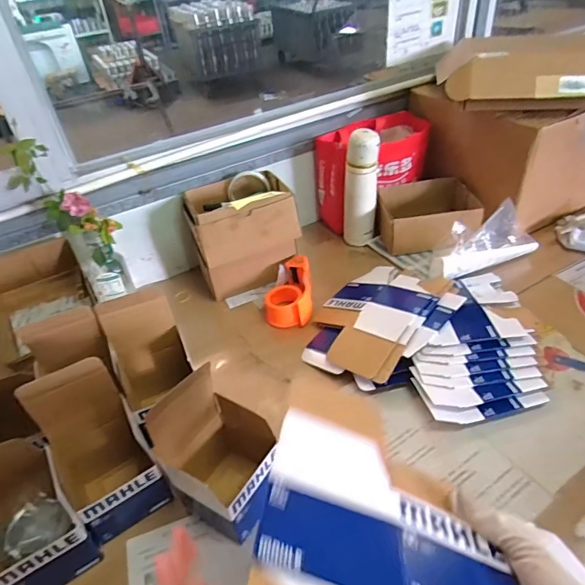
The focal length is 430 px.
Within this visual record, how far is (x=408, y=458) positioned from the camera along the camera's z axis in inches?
23.55

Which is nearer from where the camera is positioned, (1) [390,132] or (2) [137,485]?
(2) [137,485]

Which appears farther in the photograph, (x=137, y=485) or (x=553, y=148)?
(x=553, y=148)

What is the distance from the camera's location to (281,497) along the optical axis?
293 mm

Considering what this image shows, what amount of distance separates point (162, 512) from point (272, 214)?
50.6cm

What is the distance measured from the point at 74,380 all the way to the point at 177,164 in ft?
1.555

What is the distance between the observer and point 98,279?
30.88 inches

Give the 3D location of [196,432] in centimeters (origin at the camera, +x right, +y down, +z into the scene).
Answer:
(-11.6, 16.9, 52.5)

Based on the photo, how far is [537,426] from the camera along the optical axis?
1.981 feet

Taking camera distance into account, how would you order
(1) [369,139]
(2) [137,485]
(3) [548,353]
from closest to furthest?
(2) [137,485] < (3) [548,353] < (1) [369,139]

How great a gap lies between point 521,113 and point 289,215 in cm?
45.9

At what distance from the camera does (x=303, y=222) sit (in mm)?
1069

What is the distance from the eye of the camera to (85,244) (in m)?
0.752

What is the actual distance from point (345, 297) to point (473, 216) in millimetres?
303

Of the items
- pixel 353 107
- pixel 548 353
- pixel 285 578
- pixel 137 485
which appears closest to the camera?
pixel 285 578

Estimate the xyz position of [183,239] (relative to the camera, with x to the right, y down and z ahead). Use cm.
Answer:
(-22.7, -11.0, 90.4)

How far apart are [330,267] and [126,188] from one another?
460 mm

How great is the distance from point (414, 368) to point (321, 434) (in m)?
0.350

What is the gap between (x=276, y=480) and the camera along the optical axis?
0.981 feet

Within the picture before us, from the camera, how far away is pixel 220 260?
81.5cm

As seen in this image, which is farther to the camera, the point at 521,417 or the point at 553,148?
the point at 553,148

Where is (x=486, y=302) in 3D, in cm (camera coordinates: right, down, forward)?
(34.1, 1.8, 76.3)

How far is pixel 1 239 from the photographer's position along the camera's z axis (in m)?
0.740
